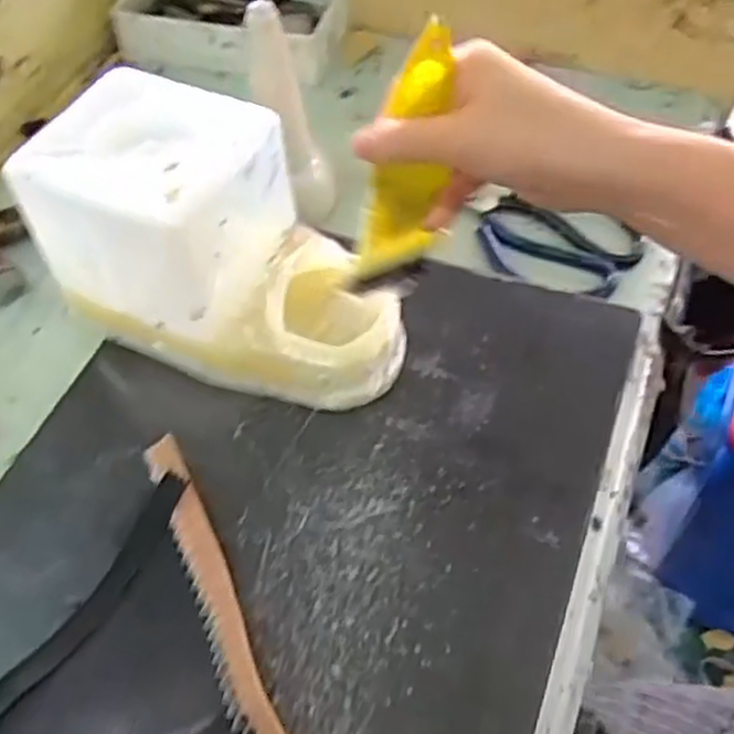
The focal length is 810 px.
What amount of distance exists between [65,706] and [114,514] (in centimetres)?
9.4

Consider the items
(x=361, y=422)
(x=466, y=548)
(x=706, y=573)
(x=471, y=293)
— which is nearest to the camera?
(x=466, y=548)

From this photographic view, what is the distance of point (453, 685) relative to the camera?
0.367m

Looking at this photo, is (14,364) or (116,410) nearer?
(116,410)

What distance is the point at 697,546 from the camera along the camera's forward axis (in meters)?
1.133

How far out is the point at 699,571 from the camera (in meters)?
1.144

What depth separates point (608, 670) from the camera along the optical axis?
43.21 inches

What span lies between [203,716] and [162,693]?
0.023 metres

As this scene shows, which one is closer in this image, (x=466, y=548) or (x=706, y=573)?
(x=466, y=548)

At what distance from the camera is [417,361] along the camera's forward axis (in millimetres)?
476

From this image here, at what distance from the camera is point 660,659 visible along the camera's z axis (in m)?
1.102

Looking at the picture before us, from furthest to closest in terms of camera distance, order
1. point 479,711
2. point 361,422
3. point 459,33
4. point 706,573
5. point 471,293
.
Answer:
point 706,573, point 459,33, point 471,293, point 361,422, point 479,711

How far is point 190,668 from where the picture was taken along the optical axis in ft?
1.151

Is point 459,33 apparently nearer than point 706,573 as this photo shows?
Yes

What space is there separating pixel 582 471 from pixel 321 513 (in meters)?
0.138

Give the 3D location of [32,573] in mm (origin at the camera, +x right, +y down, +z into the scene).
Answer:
(-168, 104, 400)

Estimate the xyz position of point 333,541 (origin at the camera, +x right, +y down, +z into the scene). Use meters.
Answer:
(-0.017, 0.088, 0.408)

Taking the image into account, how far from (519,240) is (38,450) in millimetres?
338

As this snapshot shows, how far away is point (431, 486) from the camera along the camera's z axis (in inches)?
16.81

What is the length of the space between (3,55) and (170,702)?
514 mm

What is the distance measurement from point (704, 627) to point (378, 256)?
3.157ft

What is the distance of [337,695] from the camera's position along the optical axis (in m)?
0.362

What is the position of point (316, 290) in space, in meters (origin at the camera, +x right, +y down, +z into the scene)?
(-0.030, -0.044, 0.473)
